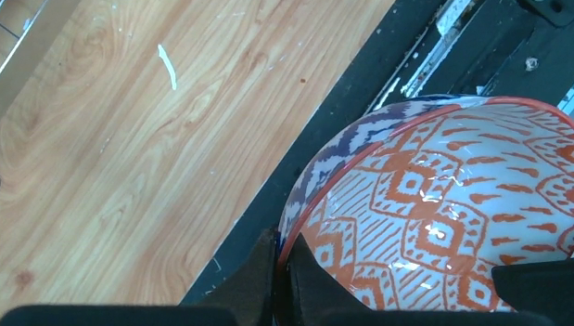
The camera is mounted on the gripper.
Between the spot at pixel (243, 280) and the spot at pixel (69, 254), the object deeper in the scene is the spot at pixel (69, 254).
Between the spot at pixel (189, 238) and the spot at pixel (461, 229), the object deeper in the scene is the spot at pixel (189, 238).
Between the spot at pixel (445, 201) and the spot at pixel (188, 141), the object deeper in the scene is the spot at pixel (188, 141).
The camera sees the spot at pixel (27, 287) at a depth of 31.7 cm.
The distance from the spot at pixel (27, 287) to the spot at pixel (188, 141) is 18.0 cm.
